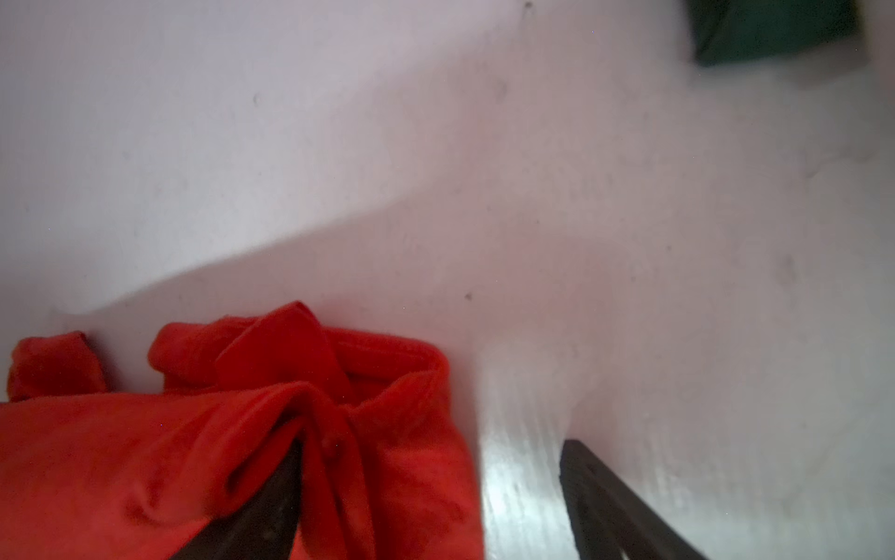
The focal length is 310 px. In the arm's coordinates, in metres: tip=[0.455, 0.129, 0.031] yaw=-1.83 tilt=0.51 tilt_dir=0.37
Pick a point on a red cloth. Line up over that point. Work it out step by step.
Red cloth: at (380, 471)
Where the gripper would land: (437, 441)
Error right in the image ≈ -0.017 m
Error up in the image ≈ -0.009 m
Image right, in the arm's axes = (cos(yaw), sin(yaw)) = (cos(-1.83), sin(-1.83)) = (-0.256, -0.967)
Image up, in the arm's axes = (-sin(yaw), cos(yaw)) = (0.967, -0.256)
Move = error right * image right + error up * image up = -0.017 * (-0.256, -0.967) + (-0.009) * (0.967, -0.256) = (-0.004, 0.019) m
Target = tip + move = (0.455, 0.129) + (-0.004, 0.019) = (0.451, 0.148) m
Length of the move = sqrt((-0.004)^2 + 0.019^2) = 0.019 m
Lined up already (within 0.02 m)? 0.019 < 0.02, so yes
